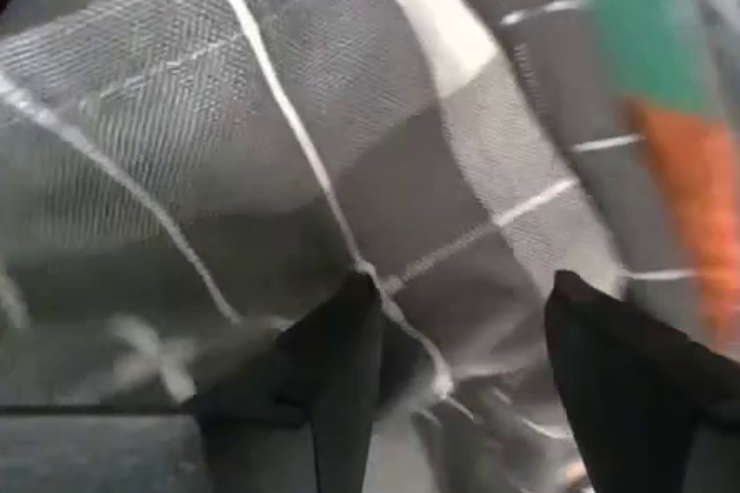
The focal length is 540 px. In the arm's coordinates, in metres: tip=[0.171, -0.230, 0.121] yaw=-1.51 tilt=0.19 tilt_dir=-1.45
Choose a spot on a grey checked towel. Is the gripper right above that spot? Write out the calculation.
Grey checked towel: at (290, 152)
Going straight down, the gripper lands at: (457, 293)
Error right in the image ≈ -0.031 m
Error up in the image ≈ 0.032 m
Image right, in the arm's axes = (cos(yaw), sin(yaw)) = (cos(-1.51), sin(-1.51)) = (0.061, -0.998)
Image up, in the arm's axes = (-sin(yaw), cos(yaw)) = (0.998, 0.061)
Move = error right × image right + error up × image up = -0.031 × (0.061, -0.998) + 0.032 × (0.998, 0.061) = (0.030, 0.033) m
Goal = tip + move = (0.171, -0.230) + (0.030, 0.033) = (0.201, -0.197) m
Distance to move = √(0.030² + 0.033²) = 0.045 m
Lined up (within 0.02 m)? 0.045 ≥ 0.02, so no
